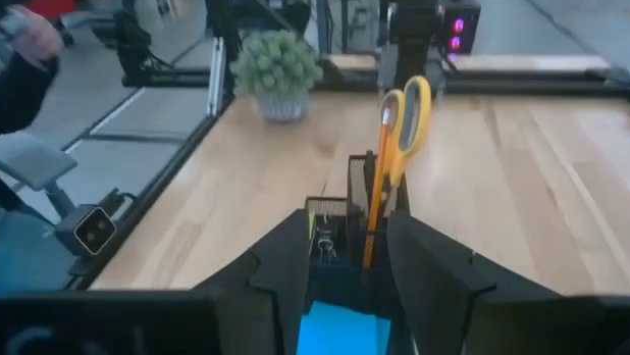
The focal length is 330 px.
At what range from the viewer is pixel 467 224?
1.285 feet

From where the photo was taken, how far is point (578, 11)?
128.18 inches

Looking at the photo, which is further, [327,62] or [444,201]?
[327,62]

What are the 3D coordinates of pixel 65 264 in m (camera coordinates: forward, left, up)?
(0.384, 0.291, -0.102)

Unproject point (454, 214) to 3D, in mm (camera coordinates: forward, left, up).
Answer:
(406, -171, -46)

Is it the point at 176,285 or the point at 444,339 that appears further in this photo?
the point at 176,285

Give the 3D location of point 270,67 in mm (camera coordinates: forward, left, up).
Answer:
(515, 69, 169)

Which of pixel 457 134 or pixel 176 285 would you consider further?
pixel 457 134

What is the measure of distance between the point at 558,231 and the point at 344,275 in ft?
0.860

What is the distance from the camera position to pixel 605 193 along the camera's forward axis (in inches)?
16.30

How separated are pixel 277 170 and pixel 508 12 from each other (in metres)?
3.976

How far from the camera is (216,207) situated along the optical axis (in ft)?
1.460

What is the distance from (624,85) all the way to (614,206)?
1.074ft

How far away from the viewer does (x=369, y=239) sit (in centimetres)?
29.8

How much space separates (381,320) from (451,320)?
26.2cm

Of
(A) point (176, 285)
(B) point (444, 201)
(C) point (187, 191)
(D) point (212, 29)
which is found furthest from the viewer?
(D) point (212, 29)

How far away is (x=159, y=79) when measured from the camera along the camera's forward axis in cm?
74.0

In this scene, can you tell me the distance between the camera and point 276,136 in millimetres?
568

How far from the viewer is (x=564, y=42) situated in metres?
2.742

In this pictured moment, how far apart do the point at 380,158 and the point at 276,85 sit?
0.270 metres

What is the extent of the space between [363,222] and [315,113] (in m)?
0.349

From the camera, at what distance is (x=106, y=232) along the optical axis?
1.271 ft

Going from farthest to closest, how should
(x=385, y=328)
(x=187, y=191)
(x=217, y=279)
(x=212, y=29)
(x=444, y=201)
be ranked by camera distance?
(x=212, y=29), (x=187, y=191), (x=444, y=201), (x=385, y=328), (x=217, y=279)
